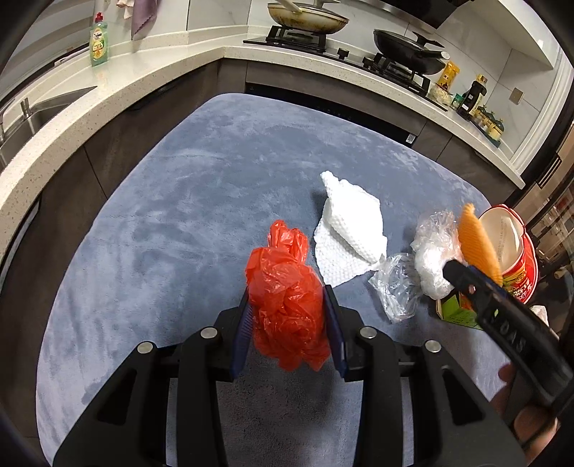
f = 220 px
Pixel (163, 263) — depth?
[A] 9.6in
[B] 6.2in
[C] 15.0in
[B]
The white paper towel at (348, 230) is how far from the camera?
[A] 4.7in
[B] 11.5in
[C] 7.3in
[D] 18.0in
[C]
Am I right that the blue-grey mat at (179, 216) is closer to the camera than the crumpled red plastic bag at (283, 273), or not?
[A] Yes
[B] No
[B]
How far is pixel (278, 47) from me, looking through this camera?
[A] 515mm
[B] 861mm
[A]
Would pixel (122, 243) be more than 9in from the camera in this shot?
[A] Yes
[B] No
[B]
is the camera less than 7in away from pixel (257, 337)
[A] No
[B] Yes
[B]
